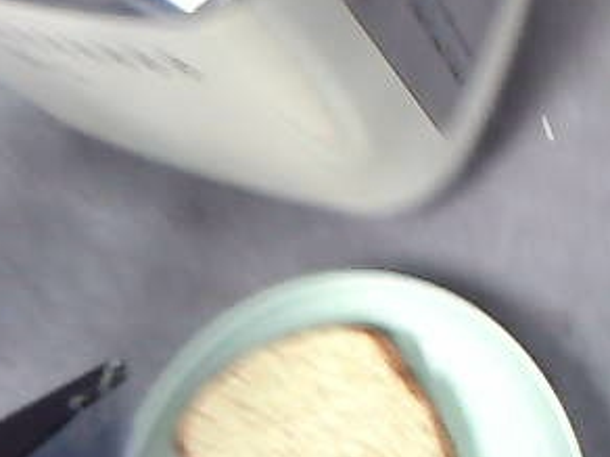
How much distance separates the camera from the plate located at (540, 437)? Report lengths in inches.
The depth is 13.8in.
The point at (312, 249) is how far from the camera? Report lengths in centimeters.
43.4cm, roughly.
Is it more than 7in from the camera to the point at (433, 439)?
Yes
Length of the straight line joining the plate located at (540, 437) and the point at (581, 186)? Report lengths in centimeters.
~10.7cm
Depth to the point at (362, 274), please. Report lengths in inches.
It's about 15.4in away.
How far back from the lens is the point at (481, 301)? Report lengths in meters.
0.390m.
